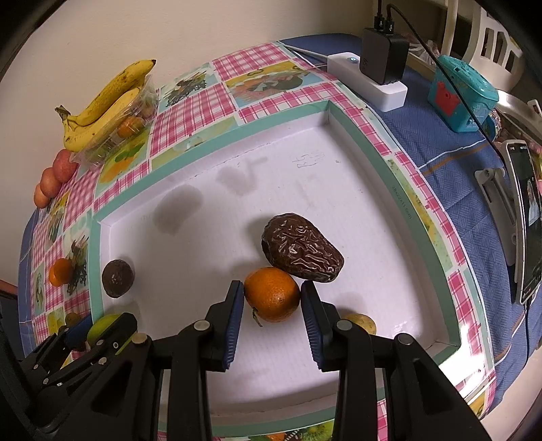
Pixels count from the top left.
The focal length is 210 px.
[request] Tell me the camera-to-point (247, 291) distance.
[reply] About 11.9 cm.
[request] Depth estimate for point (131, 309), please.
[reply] About 16.1 cm.
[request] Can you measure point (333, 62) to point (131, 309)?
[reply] About 37.7 cm.
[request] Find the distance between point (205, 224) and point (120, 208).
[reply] About 11.5 cm.
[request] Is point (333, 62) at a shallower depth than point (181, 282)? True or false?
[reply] False.
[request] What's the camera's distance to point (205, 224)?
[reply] About 17.2 cm.
